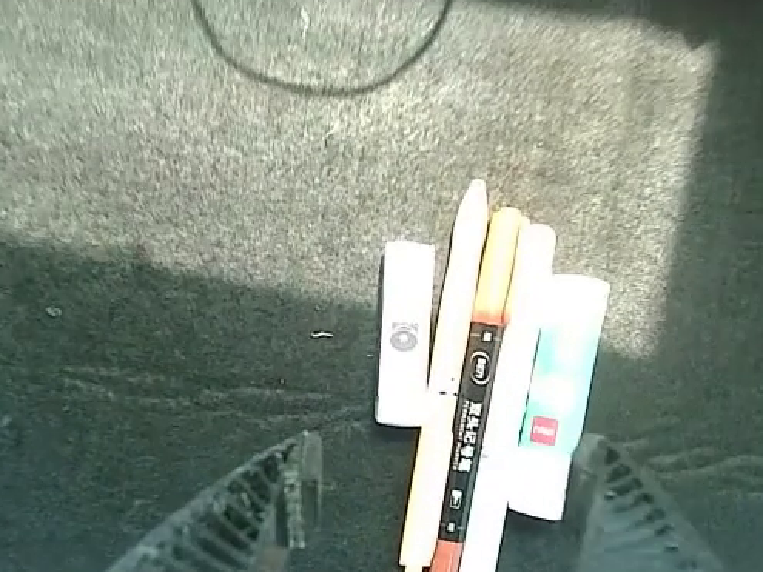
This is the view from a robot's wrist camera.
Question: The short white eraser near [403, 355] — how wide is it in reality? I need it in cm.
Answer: Somewhere near 1.7 cm.

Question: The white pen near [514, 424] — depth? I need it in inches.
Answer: Close to 9.4 in.

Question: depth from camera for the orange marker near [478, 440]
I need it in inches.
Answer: Roughly 9.4 in.

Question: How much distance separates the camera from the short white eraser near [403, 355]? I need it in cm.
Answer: Maybe 24.1 cm.

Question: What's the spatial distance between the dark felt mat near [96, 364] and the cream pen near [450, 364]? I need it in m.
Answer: About 0.124 m.

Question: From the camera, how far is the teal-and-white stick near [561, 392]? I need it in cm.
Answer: The camera is 23.5 cm from the teal-and-white stick near [561, 392].

